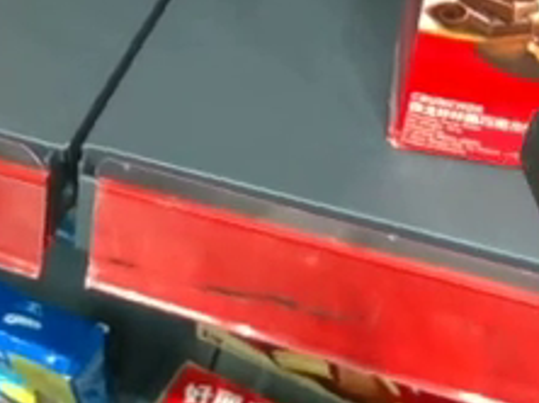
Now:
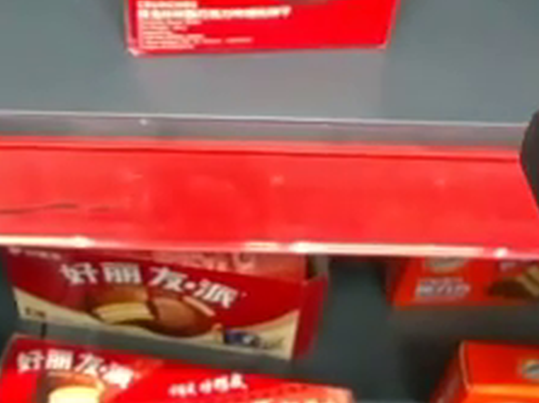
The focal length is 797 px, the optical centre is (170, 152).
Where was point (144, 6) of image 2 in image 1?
[418, 98]
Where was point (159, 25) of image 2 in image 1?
[430, 122]
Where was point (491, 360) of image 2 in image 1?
out of view
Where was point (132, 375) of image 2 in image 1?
out of view
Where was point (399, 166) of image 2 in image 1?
out of view
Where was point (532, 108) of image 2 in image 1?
out of view
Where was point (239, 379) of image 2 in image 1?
out of view
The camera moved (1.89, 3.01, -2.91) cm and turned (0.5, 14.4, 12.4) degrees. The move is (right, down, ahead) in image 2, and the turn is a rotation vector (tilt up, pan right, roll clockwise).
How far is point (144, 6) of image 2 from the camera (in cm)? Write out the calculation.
In image 1: (418, 98)
Lens distortion: small
Corrected for the turn = (418, 98) rotated by (-0.5, -14.4, -12.4) degrees = (196, 78)
Shift in y = 78 - 6 = 72 px
Pixels from centre = 78 - 152 = -74 px
Depth = (focal length * move down - pixels from centre * move ahead) / shift = (797 * 3.01 - (-74) * (-2.91)) / 72 = (2398.97 - 215.34) / 72 = 2183.63 / 72 = 30.3 cm
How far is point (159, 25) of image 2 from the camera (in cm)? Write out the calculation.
In image 1: (430, 122)
Lens distortion: small
Corrected for the turn = (430, 122) rotated by (-0.5, -14.4, -12.4) degrees = (211, 99)
Shift in y = 99 - 25 = 74 px
Pixels from centre = 99 - 152 = -53 px
Depth = (focal length * move down - pixels from centre * move ahead) / shift = (797 * 3.01 - (-53) * (-2.91)) / 74 = (2398.97 - 154.23) / 74 = 2244.74 / 74 = 30.3 cm
